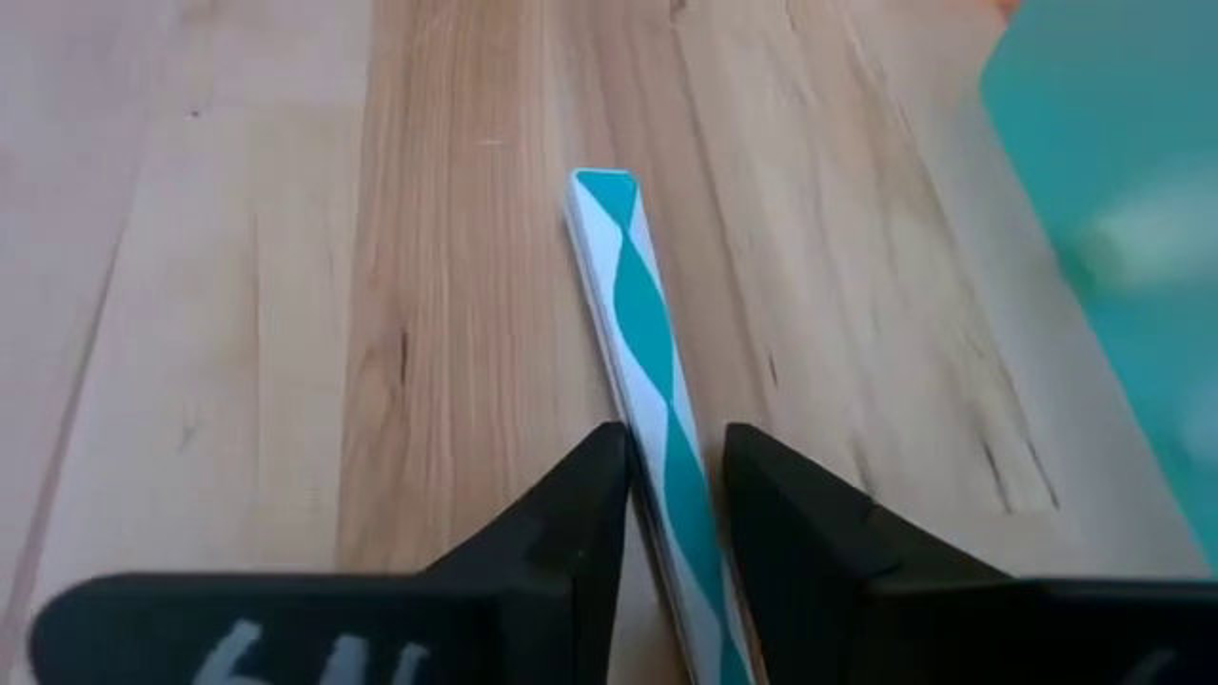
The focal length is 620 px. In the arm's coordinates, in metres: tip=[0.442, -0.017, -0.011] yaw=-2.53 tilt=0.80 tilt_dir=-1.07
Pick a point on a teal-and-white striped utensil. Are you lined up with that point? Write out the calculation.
Teal-and-white striped utensil: at (638, 343)
Going straight down, the gripper lands at: (678, 451)
Offset right in the image: about -0.009 m
Offset up in the image: about 0.016 m
Image right, in the arm's axes = (cos(yaw), sin(yaw)) = (cos(-2.53), sin(-2.53)) = (-0.819, -0.574)
Image up, in the arm's axes = (-sin(yaw), cos(yaw)) = (0.574, -0.819)
Move = offset right * image right + offset up * image up = -0.009 * (-0.819, -0.574) + 0.016 * (0.574, -0.819) = (0.017, -0.008) m
Target = tip + move = (0.442, -0.017) + (0.017, -0.008) = (0.459, -0.025) m
Length of the move = sqrt(0.017^2 + (-0.008)^2) = 0.019 m
Lined up (within 0.02 m)? 0.019 < 0.02, so yes
